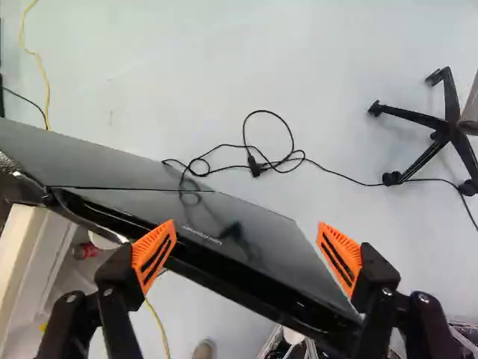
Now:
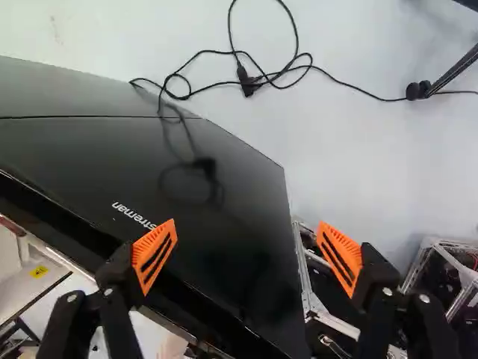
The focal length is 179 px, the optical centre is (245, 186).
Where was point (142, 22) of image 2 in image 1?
[180, 124]
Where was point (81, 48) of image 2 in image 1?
[129, 135]
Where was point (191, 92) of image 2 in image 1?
[209, 171]
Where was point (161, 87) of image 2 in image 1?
[186, 166]
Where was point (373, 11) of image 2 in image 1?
[346, 125]
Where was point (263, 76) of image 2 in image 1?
[268, 163]
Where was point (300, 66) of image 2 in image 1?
[296, 158]
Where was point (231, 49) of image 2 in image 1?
[244, 144]
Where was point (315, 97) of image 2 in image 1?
[309, 180]
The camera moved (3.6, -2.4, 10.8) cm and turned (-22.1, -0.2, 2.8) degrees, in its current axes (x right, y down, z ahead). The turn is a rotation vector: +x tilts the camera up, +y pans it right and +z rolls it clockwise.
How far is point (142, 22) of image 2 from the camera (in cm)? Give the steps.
Same point in image 1: (180, 124)
Lens distortion: too large to triangulate
Depth ≈ 78.8 cm
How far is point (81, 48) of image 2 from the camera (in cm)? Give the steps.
Same point in image 1: (129, 135)
Lens distortion: too large to triangulate
Depth ≈ 86.5 cm
